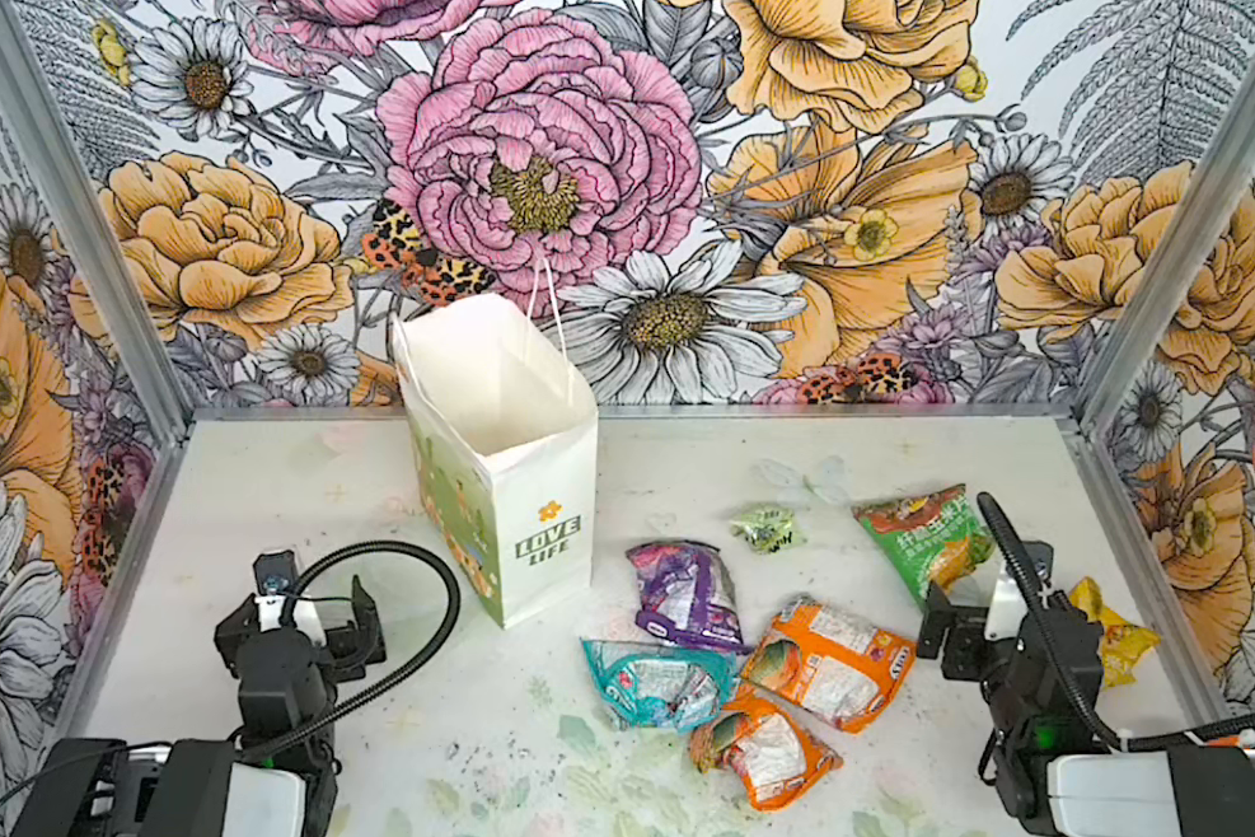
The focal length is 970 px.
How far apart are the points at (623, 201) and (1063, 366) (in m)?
0.62
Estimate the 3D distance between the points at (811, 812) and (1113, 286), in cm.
72.1
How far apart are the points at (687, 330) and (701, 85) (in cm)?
30.3
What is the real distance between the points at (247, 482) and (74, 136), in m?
0.41
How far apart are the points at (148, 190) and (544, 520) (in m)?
0.56
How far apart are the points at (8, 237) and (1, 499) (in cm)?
25.2
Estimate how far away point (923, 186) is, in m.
1.04
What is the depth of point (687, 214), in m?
1.06
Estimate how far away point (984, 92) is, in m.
0.95
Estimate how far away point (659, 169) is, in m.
1.02
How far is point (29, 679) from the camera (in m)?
0.96
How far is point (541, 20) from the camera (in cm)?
90.6
